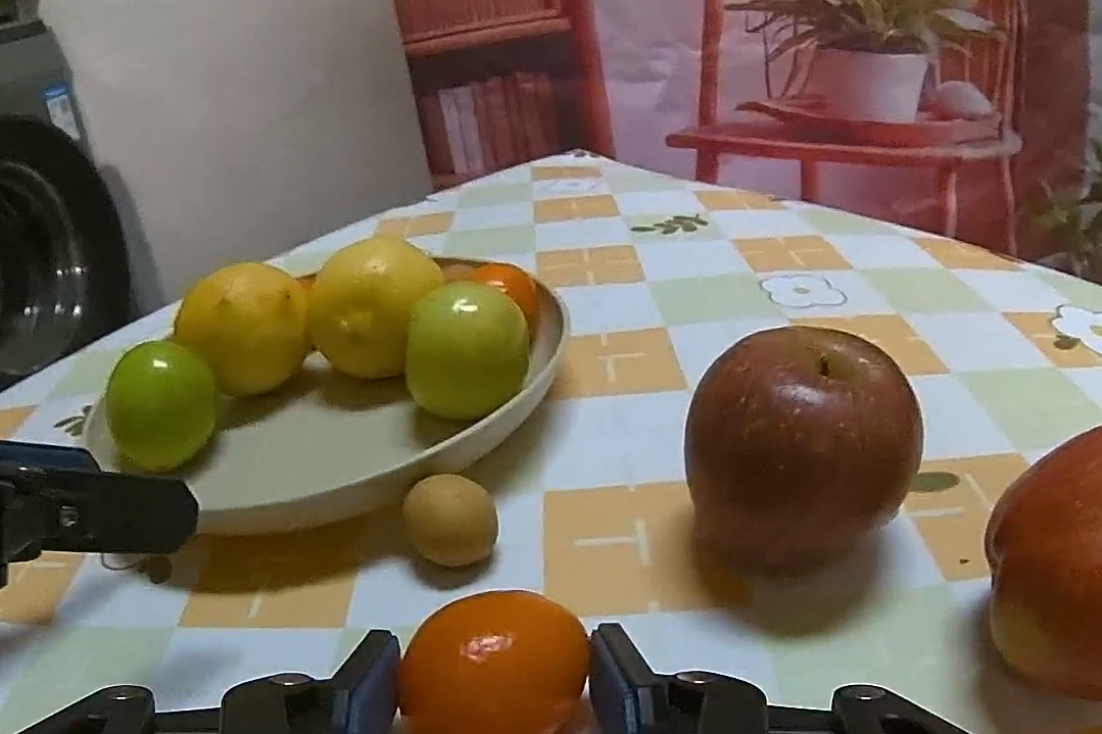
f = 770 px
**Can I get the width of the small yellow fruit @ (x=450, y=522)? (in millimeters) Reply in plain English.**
26 mm wide.

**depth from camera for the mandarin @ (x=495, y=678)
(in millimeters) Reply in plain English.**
Its depth is about 129 mm.

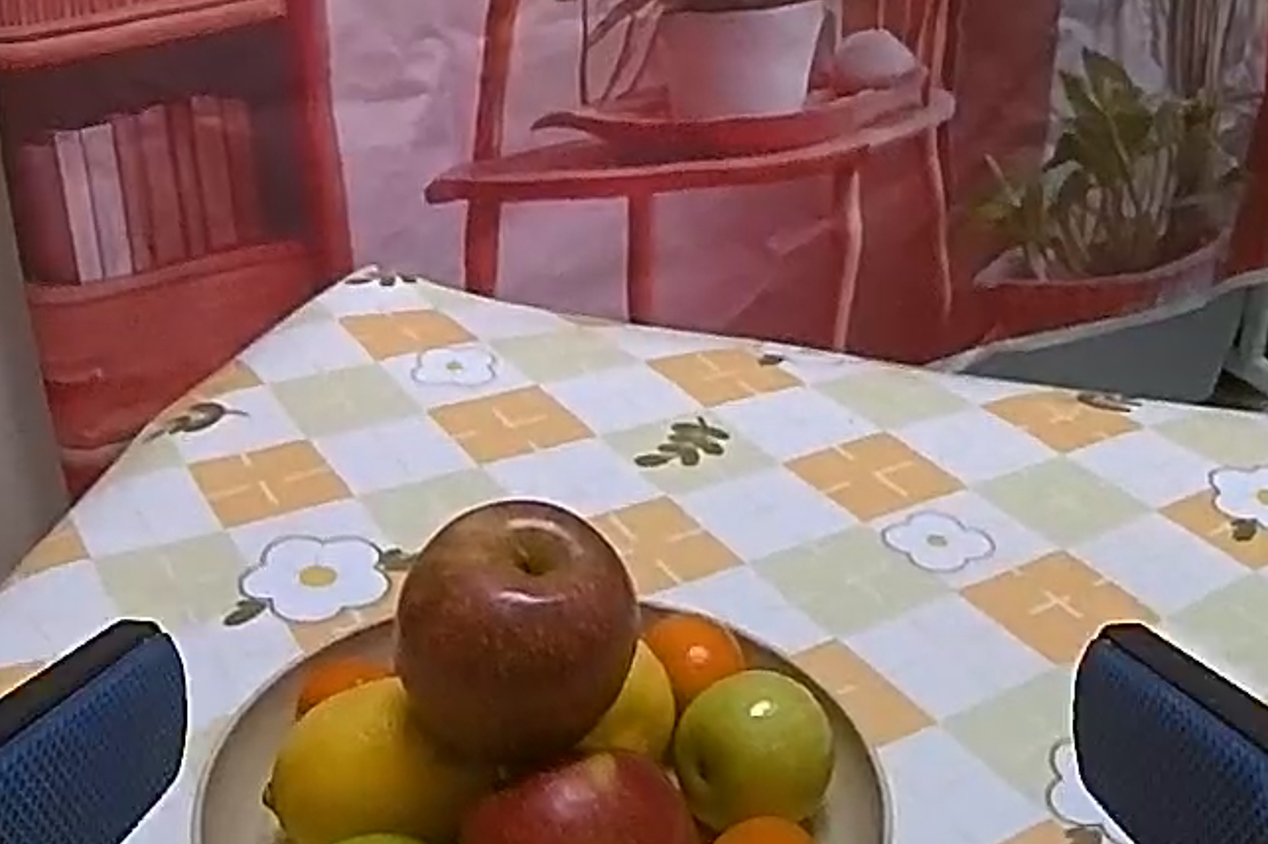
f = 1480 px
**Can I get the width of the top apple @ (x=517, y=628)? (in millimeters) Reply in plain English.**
66 mm wide.

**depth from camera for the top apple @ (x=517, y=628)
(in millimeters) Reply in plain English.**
Its depth is about 351 mm.

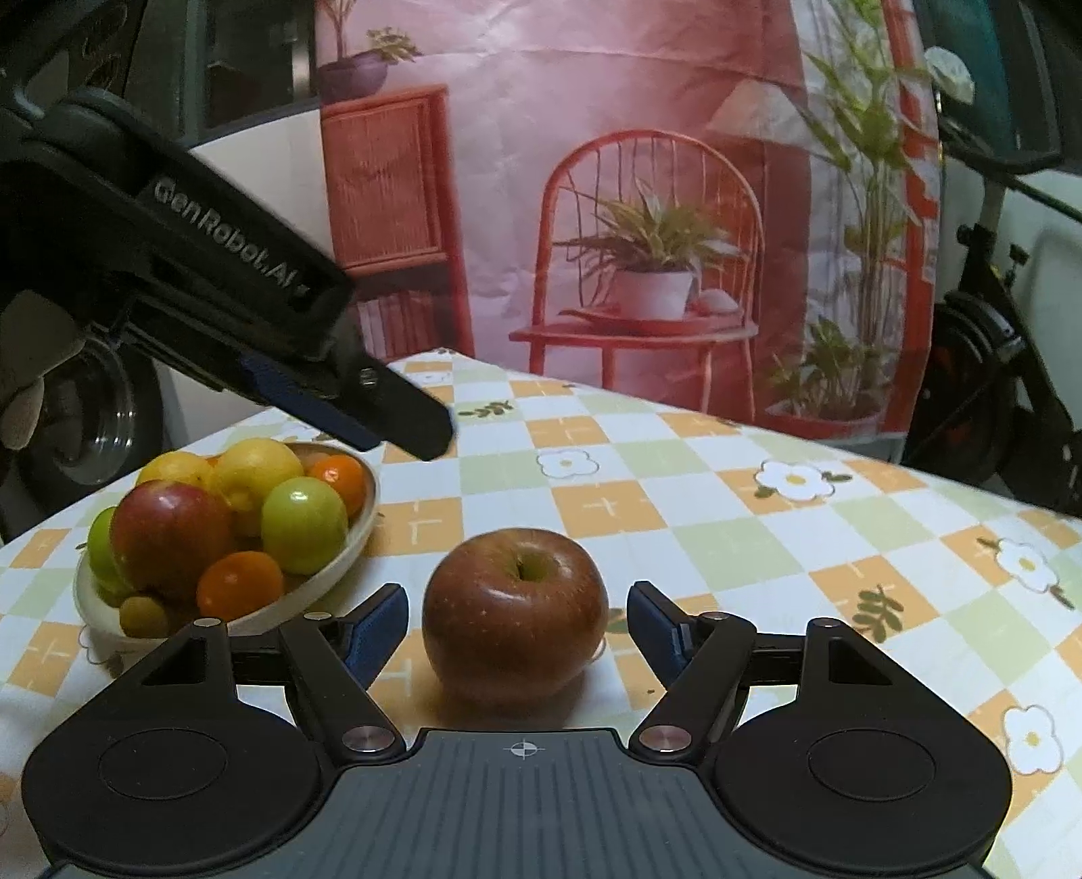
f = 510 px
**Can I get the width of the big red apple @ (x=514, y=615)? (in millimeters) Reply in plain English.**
54 mm wide.

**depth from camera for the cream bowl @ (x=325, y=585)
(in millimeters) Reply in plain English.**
Its depth is about 211 mm.

